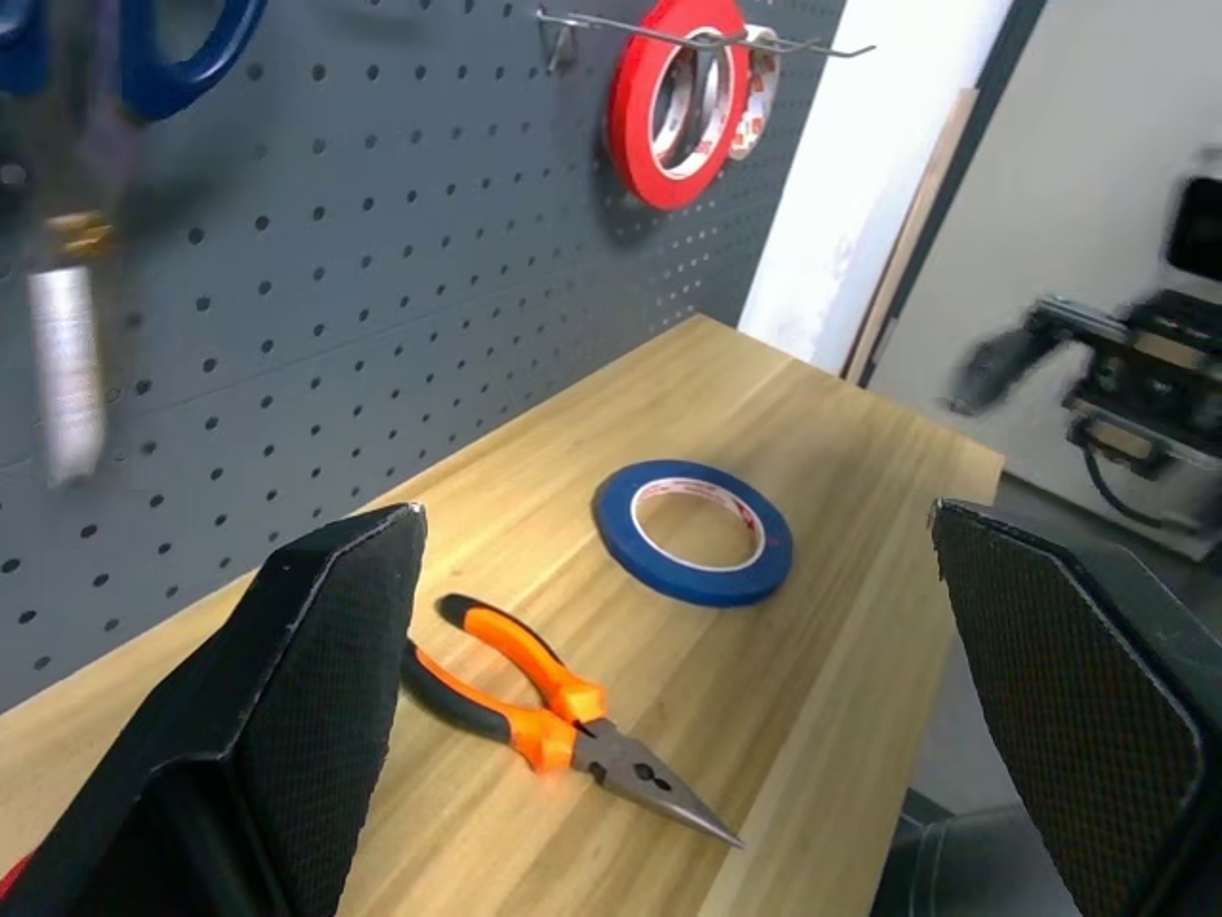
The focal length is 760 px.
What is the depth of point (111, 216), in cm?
21.3
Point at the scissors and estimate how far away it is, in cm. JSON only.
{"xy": [86, 77], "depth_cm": 18.7}
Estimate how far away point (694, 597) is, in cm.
39.2
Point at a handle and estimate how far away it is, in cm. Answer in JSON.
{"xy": [575, 698], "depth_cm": 31.0}
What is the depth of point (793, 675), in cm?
37.4
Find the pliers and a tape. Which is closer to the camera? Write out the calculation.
Pliers: pixel (566, 734), depth ~ 29.8 cm
Tape: pixel (722, 587), depth ~ 39.7 cm
Depths: 29.8 < 39.7
Closer: pliers
